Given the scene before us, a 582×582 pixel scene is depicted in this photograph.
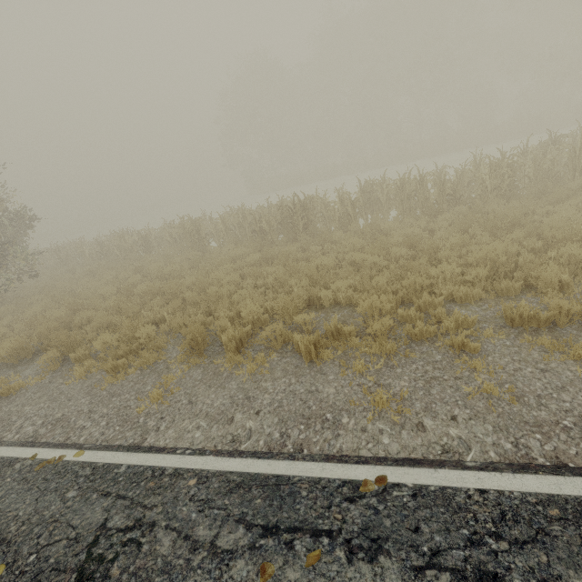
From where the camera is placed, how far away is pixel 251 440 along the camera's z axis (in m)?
3.73

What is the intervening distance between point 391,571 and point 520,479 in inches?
54.5

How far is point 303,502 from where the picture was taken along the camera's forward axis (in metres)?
2.79

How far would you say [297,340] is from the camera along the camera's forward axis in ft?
16.9

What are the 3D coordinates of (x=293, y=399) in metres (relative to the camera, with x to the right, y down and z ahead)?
(0.03, 1.59, 4.25)

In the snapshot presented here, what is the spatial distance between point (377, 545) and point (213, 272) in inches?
360

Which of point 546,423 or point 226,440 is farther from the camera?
point 226,440

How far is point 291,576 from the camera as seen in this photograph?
229cm

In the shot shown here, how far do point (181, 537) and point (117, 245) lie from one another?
739 inches

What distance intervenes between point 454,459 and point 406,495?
671mm

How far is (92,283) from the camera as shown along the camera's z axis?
43.2 ft

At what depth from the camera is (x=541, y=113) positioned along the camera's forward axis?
81.9 ft

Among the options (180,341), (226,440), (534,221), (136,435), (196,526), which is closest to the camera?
(196,526)

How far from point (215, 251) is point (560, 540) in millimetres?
13063

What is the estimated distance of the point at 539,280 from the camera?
211 inches

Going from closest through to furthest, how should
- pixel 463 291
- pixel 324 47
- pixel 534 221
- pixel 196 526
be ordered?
pixel 196 526 < pixel 463 291 < pixel 534 221 < pixel 324 47

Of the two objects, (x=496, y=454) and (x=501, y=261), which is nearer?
(x=496, y=454)

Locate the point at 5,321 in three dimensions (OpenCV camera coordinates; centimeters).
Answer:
(-1087, 116, 1106)

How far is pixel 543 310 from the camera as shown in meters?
4.68

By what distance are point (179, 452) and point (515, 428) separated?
3.91 meters

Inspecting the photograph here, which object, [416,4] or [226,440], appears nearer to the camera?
[226,440]

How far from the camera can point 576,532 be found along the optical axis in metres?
2.14
